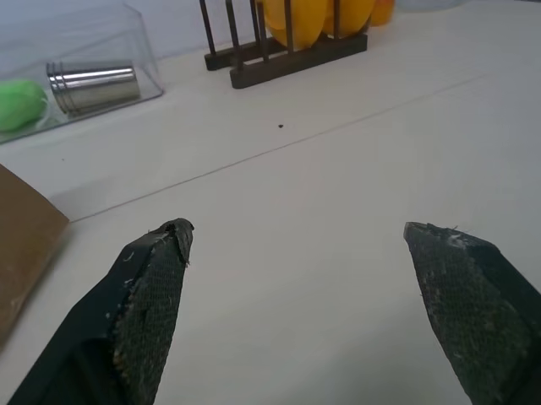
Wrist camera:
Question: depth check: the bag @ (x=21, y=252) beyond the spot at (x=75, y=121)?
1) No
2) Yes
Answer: 1) No

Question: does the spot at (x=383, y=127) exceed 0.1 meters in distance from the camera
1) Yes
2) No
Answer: 1) Yes

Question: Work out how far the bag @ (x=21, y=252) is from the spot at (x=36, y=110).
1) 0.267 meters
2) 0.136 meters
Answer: 1) 0.267 meters

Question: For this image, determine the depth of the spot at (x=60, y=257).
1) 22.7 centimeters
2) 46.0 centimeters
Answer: 1) 22.7 centimeters

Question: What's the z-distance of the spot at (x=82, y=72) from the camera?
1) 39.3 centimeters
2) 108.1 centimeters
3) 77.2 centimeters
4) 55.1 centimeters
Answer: 1) 39.3 centimeters

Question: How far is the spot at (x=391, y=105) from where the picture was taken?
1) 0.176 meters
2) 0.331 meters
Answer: 2) 0.331 meters

